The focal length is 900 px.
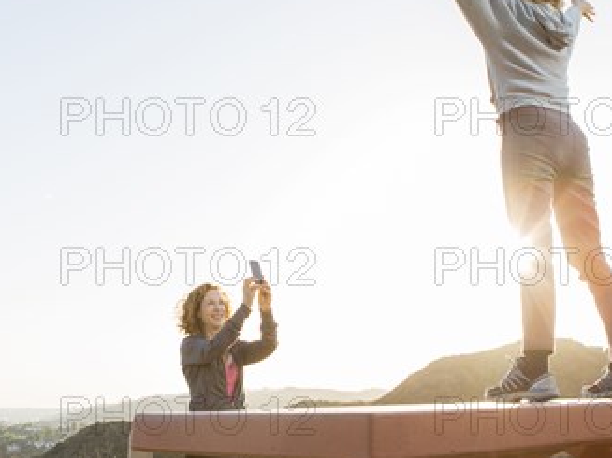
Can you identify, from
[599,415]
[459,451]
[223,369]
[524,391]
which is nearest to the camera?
[459,451]

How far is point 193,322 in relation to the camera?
4.74 metres

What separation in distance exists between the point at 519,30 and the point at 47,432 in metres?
59.5

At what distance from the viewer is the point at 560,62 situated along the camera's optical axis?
3.17 m

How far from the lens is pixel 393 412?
1696 millimetres

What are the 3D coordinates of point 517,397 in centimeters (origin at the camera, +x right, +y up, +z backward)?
(61, -49, -268)

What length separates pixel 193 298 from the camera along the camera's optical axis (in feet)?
15.5

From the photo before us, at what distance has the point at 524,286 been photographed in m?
2.80

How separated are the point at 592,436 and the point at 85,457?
33.4 metres

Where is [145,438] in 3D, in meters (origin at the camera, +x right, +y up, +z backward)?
(-0.41, -0.53, -2.25)

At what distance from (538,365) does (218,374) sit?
213 centimetres

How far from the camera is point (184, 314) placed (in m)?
4.76

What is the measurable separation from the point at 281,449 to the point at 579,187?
172 cm

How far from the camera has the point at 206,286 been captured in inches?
186

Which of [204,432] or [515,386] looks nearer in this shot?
[204,432]

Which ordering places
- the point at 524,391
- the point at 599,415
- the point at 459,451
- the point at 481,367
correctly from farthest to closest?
the point at 481,367, the point at 524,391, the point at 599,415, the point at 459,451

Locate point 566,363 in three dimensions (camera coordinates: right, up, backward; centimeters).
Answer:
(976, -507, -3476)

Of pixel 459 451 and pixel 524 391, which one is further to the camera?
pixel 524 391

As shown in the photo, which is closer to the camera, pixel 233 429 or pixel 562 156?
pixel 233 429

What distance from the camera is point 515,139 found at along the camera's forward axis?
9.64 feet

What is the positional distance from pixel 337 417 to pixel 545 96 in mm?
1747

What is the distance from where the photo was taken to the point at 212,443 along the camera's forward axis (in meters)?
2.00

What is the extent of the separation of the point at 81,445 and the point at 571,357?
20.4 metres
